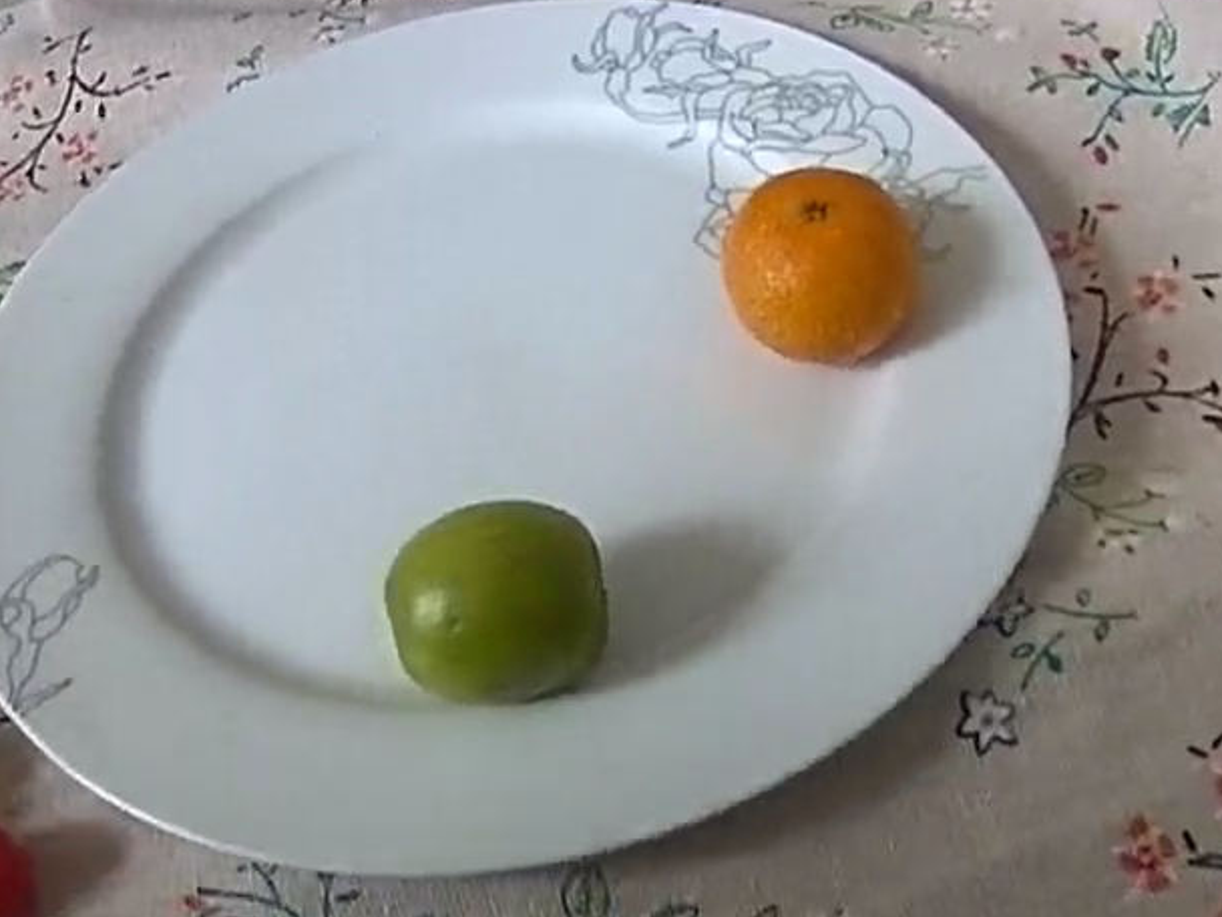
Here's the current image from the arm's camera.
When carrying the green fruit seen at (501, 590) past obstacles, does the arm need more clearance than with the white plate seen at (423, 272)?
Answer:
no
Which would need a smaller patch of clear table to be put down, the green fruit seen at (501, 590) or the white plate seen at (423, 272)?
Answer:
the green fruit
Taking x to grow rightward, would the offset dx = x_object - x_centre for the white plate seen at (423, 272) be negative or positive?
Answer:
negative
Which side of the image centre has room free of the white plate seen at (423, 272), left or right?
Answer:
right
